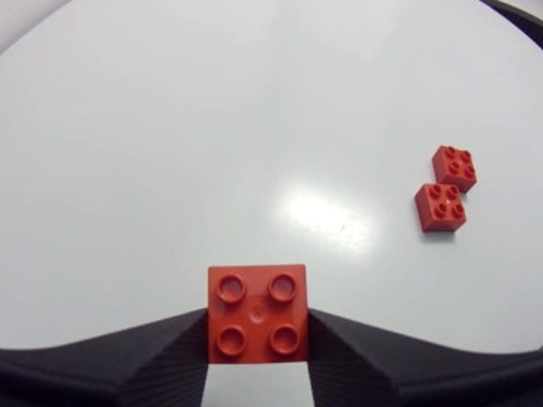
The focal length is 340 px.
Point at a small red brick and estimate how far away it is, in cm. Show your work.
Location: (258, 311)
Endpoints: (257, 266), (257, 363)
Apparent size = 363 - 266 = 97 px
Actual size ≈ 3.0 cm
Depth = focal length × actual size / apparent size = 340 × 3.0 / 97 = 10.5 cm
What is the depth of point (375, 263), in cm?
21.8
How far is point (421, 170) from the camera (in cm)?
25.4
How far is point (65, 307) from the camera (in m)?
0.198
